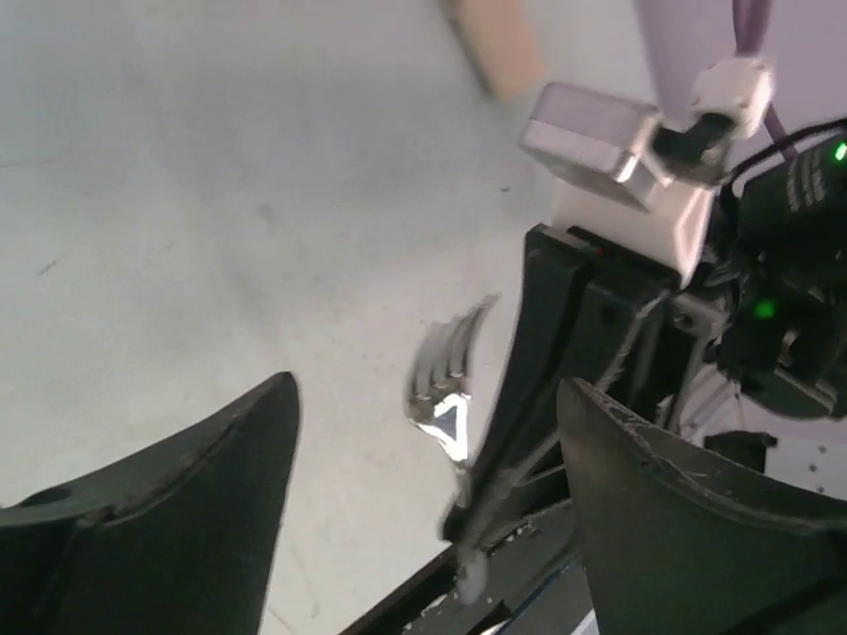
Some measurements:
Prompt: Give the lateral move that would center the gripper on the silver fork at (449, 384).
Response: right 0.008 meters

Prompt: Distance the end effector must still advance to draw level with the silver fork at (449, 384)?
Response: 0.022 meters

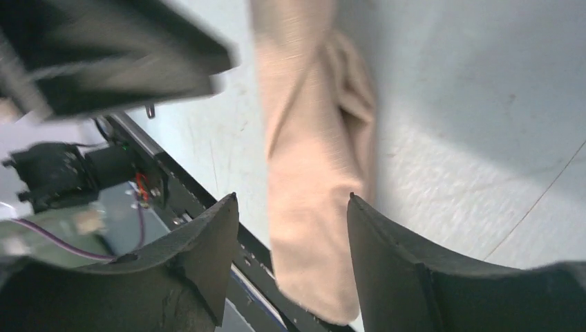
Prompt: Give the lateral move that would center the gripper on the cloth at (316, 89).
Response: right 0.014 meters

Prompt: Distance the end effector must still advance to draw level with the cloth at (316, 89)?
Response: 0.061 meters

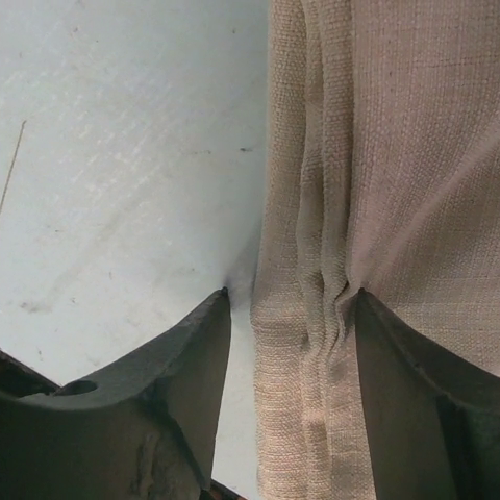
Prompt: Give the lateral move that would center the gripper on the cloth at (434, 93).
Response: right 0.037 meters

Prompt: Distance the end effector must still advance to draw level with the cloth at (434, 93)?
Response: 0.022 meters

